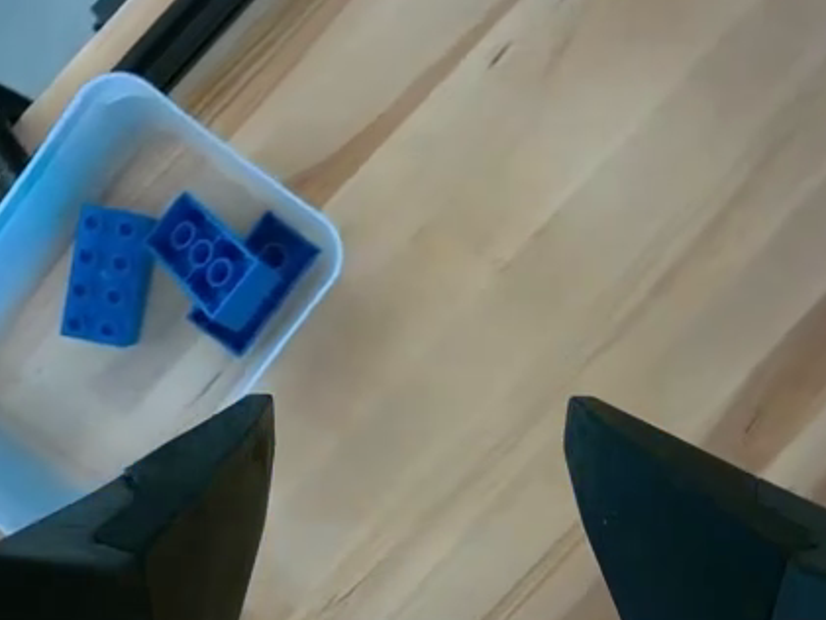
(1) How wide do my fingers need to spread to hold the blue block near <108, 279>?
(A) 34.0 cm (B) 16.0 cm (C) 3.5 cm (D) 7.5 cm
Solution: (C)
(2) Report the longest visible dimension of the blue block near <108, 279>.
(A) 6.3 cm (B) 13.4 cm
Solution: (A)
